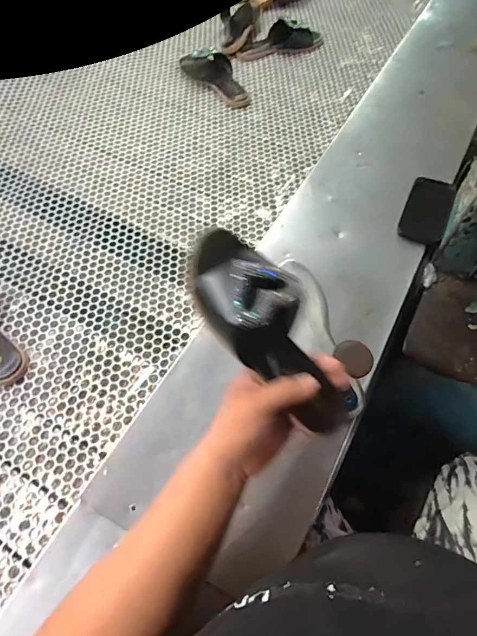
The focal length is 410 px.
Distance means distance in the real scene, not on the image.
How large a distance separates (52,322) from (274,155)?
20.32 inches

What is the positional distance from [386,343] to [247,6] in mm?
993

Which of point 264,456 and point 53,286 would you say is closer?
point 264,456

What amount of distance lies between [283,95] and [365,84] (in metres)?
0.190

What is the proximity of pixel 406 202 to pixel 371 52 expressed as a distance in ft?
1.933

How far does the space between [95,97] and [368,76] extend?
0.627 metres

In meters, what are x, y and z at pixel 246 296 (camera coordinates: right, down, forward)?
(0.007, -0.019, 0.359)

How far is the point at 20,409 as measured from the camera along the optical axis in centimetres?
54.9

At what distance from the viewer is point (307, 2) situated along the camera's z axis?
1.175 m

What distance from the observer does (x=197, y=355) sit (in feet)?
1.808

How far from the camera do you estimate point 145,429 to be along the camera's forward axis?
492 mm

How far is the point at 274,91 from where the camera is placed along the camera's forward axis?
93.3cm

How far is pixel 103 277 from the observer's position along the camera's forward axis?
25.95 inches

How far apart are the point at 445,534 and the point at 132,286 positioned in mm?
590

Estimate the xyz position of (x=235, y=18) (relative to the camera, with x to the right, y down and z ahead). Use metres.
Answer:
(-0.008, -0.791, 1.083)

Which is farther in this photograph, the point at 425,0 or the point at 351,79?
the point at 425,0

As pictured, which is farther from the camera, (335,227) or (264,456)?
(335,227)

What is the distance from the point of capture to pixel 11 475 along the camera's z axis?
503 mm

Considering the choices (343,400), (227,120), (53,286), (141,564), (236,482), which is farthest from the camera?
(227,120)

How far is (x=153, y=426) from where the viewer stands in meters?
0.497

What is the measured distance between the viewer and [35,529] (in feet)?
1.557

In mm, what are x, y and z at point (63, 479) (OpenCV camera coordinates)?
(-214, 197, 501)

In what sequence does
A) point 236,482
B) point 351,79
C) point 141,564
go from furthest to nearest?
point 351,79 > point 236,482 > point 141,564
